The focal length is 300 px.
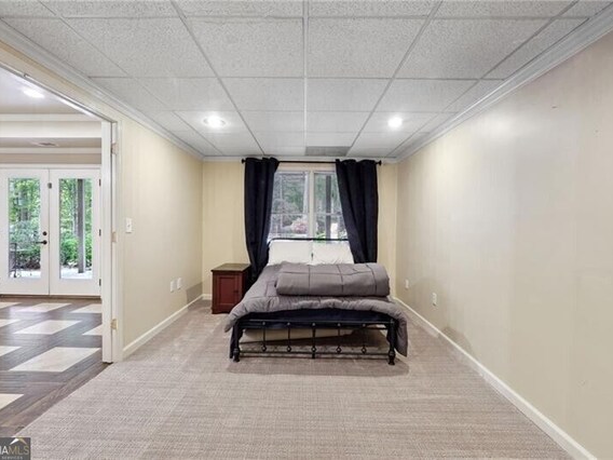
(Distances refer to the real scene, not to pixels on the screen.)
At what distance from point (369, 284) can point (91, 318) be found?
3.53 m

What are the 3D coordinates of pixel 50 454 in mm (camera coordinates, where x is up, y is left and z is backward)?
(-1190, 1361, -1611)

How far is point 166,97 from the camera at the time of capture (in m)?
2.48

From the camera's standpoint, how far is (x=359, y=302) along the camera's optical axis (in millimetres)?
2657

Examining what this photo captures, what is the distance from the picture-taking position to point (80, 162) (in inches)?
182

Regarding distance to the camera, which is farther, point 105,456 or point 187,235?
point 187,235

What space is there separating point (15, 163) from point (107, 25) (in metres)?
4.59

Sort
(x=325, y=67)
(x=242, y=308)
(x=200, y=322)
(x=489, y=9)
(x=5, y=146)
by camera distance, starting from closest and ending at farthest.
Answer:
(x=489, y=9)
(x=325, y=67)
(x=242, y=308)
(x=200, y=322)
(x=5, y=146)

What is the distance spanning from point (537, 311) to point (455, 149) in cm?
165

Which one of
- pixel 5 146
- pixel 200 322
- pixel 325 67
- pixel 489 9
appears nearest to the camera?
pixel 489 9

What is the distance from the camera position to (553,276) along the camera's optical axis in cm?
174

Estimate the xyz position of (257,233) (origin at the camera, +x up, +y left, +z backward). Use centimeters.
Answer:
(-6, 74, -456)

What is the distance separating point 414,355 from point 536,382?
106 cm

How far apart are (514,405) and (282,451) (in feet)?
5.16

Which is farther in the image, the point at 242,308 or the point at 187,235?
the point at 187,235

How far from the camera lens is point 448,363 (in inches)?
104

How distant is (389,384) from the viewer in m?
2.30

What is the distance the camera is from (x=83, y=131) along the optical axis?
12.9 feet

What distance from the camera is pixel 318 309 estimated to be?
8.76ft

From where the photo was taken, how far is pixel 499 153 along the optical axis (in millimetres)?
2234

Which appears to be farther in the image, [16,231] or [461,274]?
[16,231]

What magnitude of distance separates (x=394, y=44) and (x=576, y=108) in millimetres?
1030

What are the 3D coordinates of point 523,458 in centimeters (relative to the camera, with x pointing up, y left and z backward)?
(-121, -115, -159)
